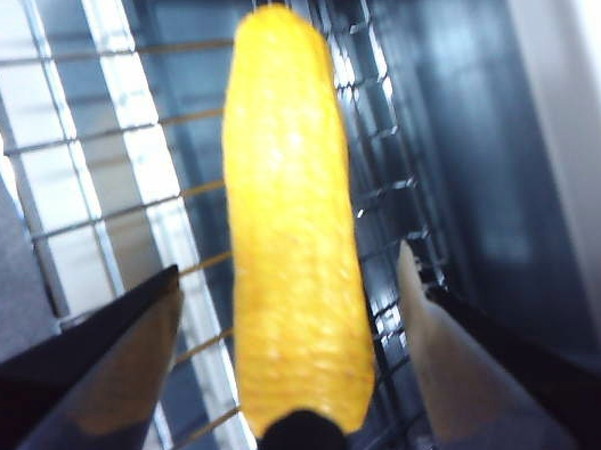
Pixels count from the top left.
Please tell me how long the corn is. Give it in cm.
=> Approximately 10.8 cm.
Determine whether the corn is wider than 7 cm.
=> Nope.
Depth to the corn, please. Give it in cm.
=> Approximately 13.2 cm.
